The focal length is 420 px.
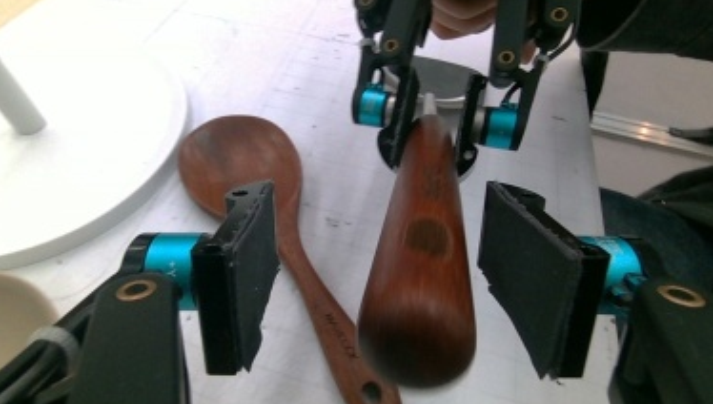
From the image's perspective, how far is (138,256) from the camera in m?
0.078

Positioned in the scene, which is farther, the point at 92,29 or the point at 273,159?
the point at 92,29

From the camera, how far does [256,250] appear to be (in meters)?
0.086

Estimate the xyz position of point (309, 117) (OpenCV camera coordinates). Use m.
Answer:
(-0.035, -0.063, 0.306)

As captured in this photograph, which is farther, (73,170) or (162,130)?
(162,130)

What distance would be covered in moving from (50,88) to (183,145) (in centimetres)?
12.9

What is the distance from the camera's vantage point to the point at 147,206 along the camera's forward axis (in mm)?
251

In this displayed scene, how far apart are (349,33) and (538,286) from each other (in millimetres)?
340

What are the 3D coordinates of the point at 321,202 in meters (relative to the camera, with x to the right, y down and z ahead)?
(-0.023, 0.001, 0.261)

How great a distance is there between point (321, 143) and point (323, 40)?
0.415ft

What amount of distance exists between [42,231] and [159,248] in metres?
0.199

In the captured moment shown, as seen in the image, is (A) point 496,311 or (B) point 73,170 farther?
(B) point 73,170

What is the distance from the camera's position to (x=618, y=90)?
1421mm

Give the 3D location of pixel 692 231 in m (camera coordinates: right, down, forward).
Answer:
(0.284, 0.025, 0.360)

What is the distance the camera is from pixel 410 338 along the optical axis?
2.75 inches

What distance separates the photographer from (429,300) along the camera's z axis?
0.236ft

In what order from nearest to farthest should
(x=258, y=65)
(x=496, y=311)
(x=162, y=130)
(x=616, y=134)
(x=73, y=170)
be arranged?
1. (x=496, y=311)
2. (x=73, y=170)
3. (x=162, y=130)
4. (x=258, y=65)
5. (x=616, y=134)

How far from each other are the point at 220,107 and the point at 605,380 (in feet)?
0.959

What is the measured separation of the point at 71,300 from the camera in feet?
0.702

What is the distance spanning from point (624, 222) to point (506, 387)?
231 millimetres

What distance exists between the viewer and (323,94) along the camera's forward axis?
32.2cm

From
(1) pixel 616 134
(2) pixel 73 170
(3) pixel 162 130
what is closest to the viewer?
(2) pixel 73 170

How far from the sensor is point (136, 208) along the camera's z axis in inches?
9.78
